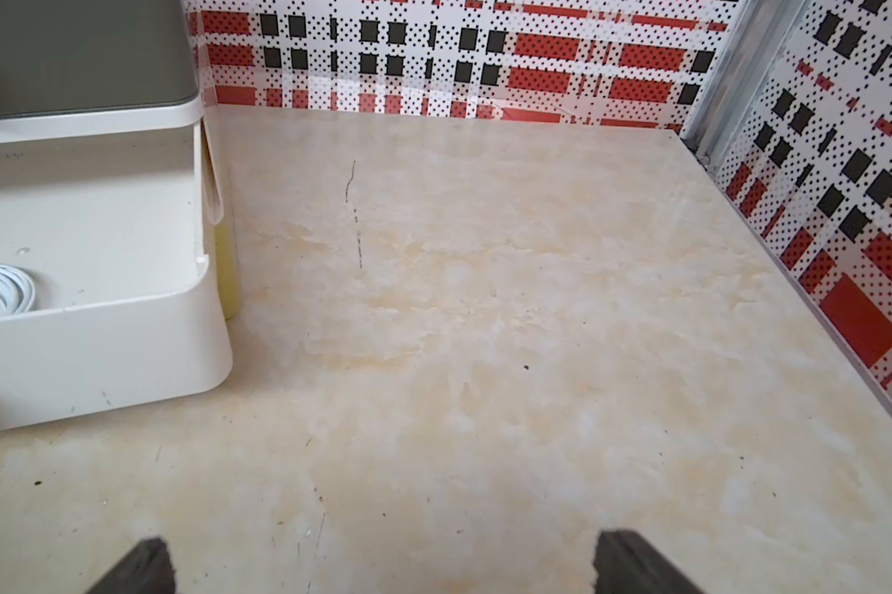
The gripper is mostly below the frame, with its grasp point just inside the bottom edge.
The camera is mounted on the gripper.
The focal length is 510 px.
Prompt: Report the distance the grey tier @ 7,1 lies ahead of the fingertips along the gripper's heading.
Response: 163 mm in the pointing direction.

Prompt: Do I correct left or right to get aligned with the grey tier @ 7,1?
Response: Left, no doubt.

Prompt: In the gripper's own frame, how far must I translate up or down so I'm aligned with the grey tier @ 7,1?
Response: Go 93 mm up.

